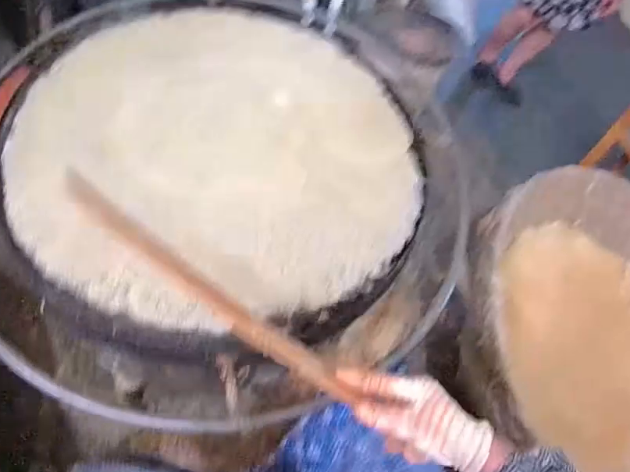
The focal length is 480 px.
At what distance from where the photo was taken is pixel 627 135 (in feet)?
3.270

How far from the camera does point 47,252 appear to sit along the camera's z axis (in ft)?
1.654

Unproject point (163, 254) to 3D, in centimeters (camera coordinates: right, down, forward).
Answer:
(-17.5, 2.1, 53.3)

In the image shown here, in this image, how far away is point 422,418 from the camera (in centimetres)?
40.7

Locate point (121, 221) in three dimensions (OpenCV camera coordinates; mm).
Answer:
(-229, -18, 535)

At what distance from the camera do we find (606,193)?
93.8cm

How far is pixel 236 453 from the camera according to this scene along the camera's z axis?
0.885 meters

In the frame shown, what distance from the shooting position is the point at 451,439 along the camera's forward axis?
0.398 meters

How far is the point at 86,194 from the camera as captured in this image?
1.762ft

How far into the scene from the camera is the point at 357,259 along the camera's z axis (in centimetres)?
59.2

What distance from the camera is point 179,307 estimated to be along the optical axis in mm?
514
